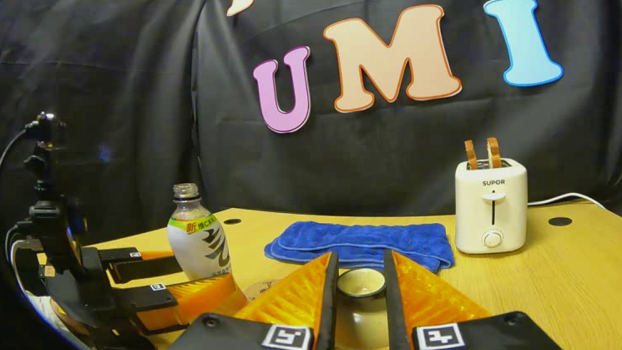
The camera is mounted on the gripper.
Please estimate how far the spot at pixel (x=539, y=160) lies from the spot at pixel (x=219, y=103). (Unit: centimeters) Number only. 118.0
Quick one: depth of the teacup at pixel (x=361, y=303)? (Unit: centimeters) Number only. 11.6
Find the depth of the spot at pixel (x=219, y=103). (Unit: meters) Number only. 1.076
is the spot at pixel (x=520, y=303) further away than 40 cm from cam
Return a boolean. false
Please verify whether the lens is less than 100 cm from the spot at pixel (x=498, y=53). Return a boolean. true
